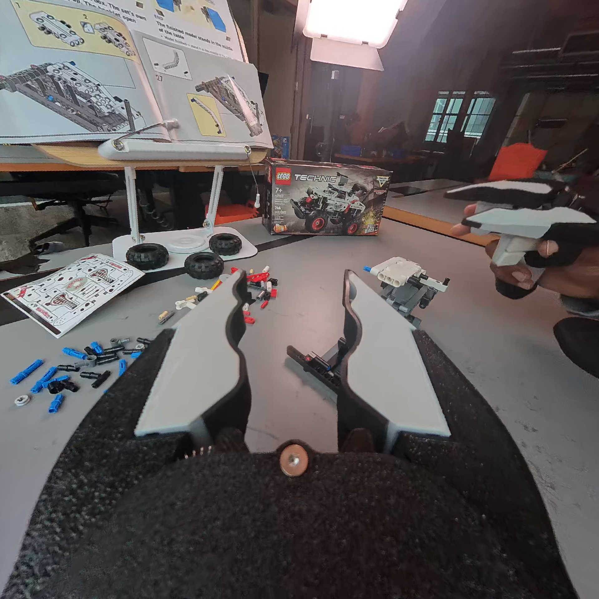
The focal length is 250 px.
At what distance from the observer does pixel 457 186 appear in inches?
53.26

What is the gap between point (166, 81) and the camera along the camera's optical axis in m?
0.331

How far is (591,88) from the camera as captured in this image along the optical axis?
3789 mm

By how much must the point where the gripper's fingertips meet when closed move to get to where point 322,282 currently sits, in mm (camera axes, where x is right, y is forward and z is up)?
(36, 252, 13)

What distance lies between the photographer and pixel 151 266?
14.50 inches

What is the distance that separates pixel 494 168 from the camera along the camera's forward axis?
222.5 cm

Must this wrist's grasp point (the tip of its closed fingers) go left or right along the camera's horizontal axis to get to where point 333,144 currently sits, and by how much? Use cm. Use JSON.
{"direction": "right", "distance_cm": 9.9}

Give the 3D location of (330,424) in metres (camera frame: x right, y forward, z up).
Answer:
(0.025, 0.206, -0.102)

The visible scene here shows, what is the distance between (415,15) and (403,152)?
3.578 metres

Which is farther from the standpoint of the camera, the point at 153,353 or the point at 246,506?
the point at 153,353

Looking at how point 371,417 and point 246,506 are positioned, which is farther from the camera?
point 371,417

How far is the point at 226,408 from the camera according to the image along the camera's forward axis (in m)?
0.067

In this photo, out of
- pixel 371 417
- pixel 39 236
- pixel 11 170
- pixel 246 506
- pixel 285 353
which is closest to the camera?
pixel 246 506

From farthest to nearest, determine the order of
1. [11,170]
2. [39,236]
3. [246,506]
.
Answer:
[39,236] → [11,170] → [246,506]

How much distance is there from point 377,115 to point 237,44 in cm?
423.3

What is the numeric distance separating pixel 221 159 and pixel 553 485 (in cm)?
51.6

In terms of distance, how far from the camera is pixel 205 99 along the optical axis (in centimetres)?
37.0

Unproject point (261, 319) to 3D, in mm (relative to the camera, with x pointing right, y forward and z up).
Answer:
(-46, 309, -25)

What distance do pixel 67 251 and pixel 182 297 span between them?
0.245 metres

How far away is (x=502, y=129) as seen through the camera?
4241mm

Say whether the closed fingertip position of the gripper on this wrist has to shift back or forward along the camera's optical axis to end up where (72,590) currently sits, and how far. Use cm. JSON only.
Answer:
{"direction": "back", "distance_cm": 11.6}

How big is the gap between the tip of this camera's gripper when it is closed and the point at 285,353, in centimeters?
13.6

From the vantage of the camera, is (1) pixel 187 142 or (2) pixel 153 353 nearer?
(2) pixel 153 353

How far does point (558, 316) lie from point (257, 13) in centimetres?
474.3

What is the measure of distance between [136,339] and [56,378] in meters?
0.066

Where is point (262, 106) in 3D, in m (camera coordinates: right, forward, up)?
(-0.065, 0.445, 0.341)

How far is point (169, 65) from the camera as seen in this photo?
1.097 ft
